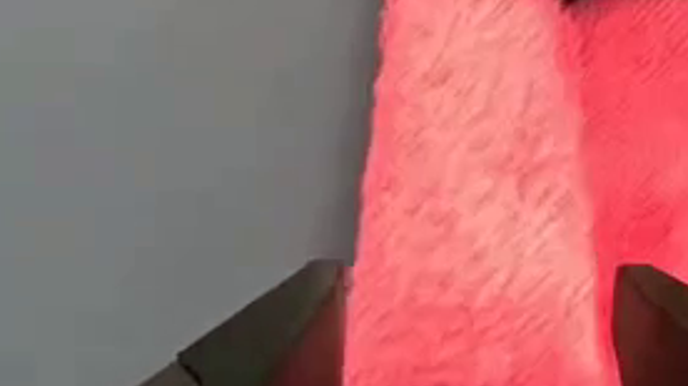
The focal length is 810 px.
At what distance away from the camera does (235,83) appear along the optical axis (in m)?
0.20

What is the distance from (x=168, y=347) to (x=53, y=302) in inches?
0.98

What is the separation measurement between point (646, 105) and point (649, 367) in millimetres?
108

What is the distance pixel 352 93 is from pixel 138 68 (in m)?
0.05

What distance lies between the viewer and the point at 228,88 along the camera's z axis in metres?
0.20

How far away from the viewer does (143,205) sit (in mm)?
178

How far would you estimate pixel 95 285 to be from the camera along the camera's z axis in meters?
0.17

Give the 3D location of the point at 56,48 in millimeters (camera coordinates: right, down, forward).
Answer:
(-69, -35, 197)

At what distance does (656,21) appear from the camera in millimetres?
192

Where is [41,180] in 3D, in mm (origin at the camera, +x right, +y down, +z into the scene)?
(-65, -3, 179)

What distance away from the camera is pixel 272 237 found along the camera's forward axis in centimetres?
17.7

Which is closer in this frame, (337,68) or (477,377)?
(477,377)

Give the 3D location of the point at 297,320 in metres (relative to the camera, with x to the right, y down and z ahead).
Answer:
(-0.005, 0.013, 0.085)

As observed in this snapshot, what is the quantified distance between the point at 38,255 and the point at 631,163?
0.421 feet

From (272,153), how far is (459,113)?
4.6 centimetres

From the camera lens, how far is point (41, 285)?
16.6 centimetres

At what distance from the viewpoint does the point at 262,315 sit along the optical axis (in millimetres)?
87

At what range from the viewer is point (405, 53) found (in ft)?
0.58
